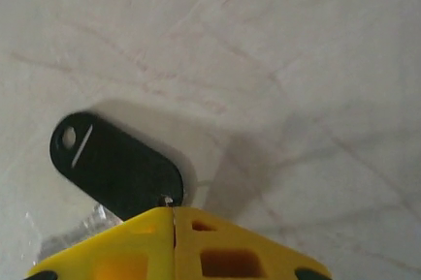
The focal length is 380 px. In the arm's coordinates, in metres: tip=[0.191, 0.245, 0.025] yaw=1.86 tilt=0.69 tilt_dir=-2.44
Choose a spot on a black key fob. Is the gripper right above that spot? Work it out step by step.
Black key fob: at (113, 165)
Going straight down, the gripper lands at: (192, 218)
Error right in the image ≈ -0.025 m
Error up in the image ≈ 0.016 m
Image right, in the arm's axes = (cos(yaw), sin(yaw)) = (cos(1.86), sin(1.86)) = (-0.285, 0.958)
Image up, in the arm's axes = (-sin(yaw), cos(yaw)) = (-0.958, -0.285)
Move = error right × image right + error up × image up = -0.025 × (-0.285, 0.958) + 0.016 × (-0.958, -0.285) = (-0.008, -0.029) m
New position = tip + move = (0.191, 0.245) + (-0.008, -0.029) = (0.183, 0.216) m
Distance to move = √((-0.008)² + (-0.029)²) = 0.030 m
Lined up (within 0.02 m)? 0.030 ≥ 0.02, so no
